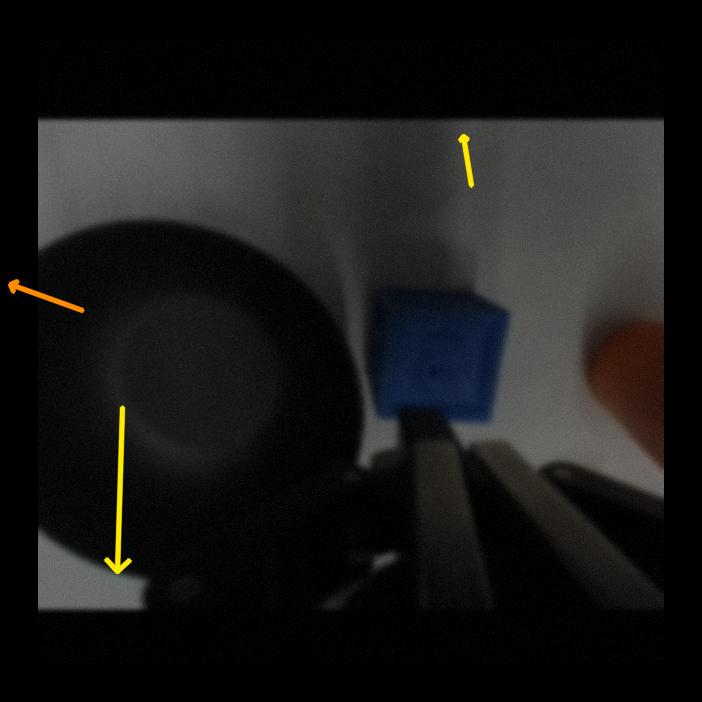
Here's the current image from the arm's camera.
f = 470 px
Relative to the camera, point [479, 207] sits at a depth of 10 inches.
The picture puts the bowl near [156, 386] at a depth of 10 inches.
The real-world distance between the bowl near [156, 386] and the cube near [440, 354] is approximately 6 inches.
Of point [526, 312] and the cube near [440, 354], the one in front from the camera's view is the cube near [440, 354].
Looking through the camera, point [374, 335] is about 10 inches away.
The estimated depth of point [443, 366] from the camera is 9 inches.
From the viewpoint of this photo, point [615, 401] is 10 inches away.
